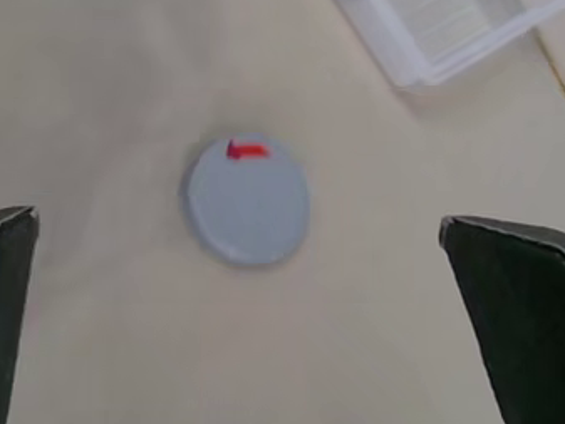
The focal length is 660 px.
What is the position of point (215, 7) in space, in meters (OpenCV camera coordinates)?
(-0.027, -0.081, 0.256)

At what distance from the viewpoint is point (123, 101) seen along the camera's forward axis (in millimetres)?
223

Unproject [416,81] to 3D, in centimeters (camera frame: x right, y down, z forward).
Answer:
(5.6, -5.6, 28.6)

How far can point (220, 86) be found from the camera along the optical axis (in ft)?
0.809

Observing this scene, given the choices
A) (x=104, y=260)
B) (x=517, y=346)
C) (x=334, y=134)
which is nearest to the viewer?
(x=517, y=346)

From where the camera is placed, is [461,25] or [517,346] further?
[461,25]

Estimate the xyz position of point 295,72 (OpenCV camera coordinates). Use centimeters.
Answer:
(0.5, -5.6, 26.8)

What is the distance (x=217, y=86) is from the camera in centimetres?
24.6

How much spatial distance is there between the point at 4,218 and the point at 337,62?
0.214 meters

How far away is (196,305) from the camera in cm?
21.4

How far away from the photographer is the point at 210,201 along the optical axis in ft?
0.749

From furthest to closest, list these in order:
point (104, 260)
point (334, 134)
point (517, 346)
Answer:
1. point (334, 134)
2. point (104, 260)
3. point (517, 346)

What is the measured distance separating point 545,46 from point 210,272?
232 mm

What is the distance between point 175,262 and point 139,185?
0.093 feet

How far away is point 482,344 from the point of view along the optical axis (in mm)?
98

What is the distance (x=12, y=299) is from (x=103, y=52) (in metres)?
0.154

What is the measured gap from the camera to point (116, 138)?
0.217 m

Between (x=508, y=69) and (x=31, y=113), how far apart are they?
0.766 feet

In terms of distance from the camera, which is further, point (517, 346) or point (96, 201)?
point (96, 201)

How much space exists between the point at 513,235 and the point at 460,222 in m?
0.015

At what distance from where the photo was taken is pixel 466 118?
12.20 inches

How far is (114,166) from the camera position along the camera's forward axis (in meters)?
0.214
